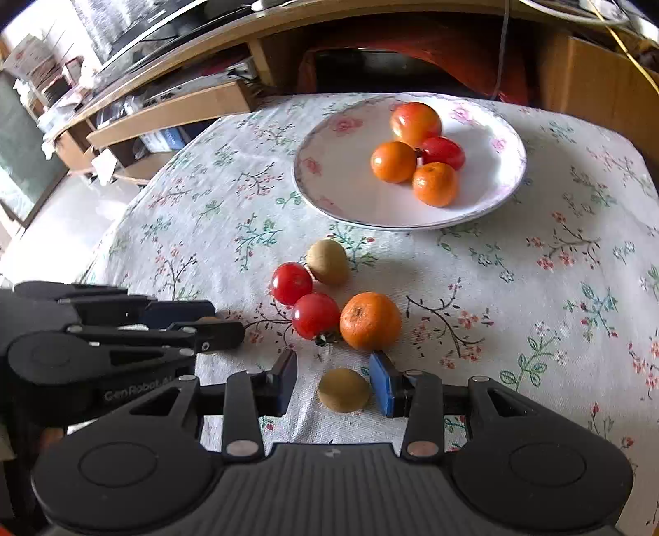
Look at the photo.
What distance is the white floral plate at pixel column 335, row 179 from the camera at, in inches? Looks like 9 inches.
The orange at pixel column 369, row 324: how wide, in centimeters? Approximately 3 centimeters.
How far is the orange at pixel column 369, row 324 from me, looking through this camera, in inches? I'd estimate 6 inches.
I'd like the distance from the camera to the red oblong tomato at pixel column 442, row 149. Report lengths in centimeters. I'd estimate 20 centimeters.
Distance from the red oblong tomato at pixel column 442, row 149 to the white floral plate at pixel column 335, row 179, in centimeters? Estimated: 9 centimeters.
